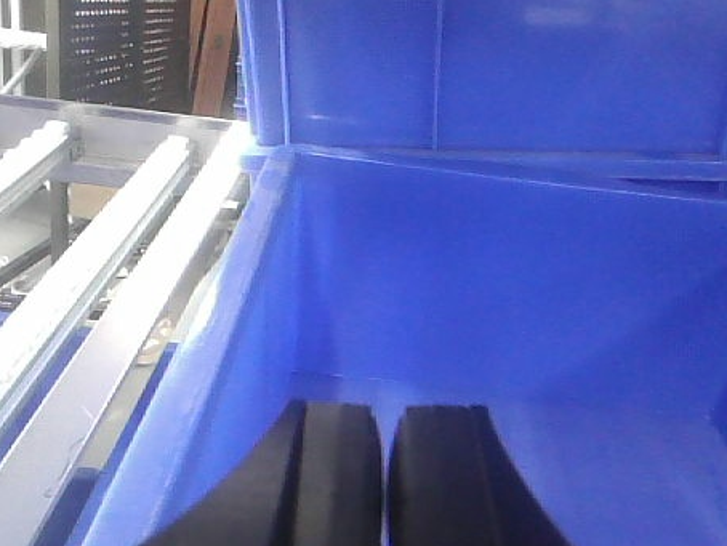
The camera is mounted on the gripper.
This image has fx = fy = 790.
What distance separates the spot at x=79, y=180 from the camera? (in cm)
101.5 centimeters

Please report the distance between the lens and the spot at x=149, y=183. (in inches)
34.3 inches

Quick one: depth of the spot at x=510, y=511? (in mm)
89 millimeters

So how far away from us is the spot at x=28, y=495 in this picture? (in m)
0.429 meters

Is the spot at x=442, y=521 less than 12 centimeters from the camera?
Yes

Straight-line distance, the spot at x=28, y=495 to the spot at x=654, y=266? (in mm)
407 millimeters

